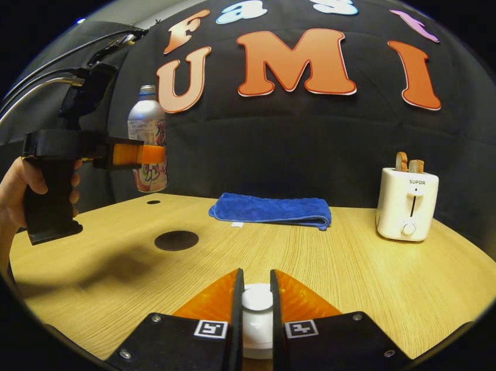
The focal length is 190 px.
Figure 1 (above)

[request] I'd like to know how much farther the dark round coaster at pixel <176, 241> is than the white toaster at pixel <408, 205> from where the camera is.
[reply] Around 109 mm, I think.
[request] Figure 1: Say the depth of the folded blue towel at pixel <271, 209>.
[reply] Its depth is about 502 mm.
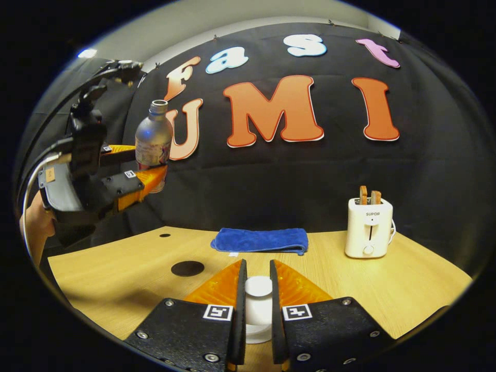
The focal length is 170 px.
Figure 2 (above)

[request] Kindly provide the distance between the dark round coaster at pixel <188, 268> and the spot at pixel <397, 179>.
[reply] Roughly 771 mm.
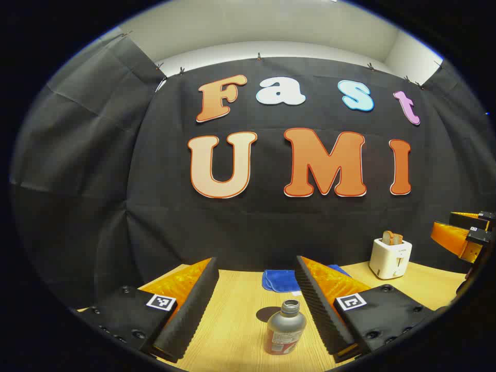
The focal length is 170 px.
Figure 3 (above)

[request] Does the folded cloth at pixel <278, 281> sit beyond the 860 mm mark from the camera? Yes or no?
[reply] No
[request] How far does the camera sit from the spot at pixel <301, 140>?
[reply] Maybe 610 mm.
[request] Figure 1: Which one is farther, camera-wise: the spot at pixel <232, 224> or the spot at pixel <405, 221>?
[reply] I think the spot at pixel <232, 224>.
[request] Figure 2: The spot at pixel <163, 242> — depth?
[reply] I'd estimate 585 mm.
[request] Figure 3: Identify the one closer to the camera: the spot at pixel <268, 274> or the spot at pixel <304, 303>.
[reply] It looks like the spot at pixel <304, 303> is nearer.
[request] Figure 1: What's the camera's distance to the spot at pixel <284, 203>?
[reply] Estimated at 535 mm.
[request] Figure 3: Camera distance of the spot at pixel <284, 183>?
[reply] About 613 mm from the camera.
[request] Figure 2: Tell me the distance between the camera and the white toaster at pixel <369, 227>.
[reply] It's 306 mm away.
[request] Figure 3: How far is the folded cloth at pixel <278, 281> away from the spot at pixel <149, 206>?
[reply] I'd say 662 mm.
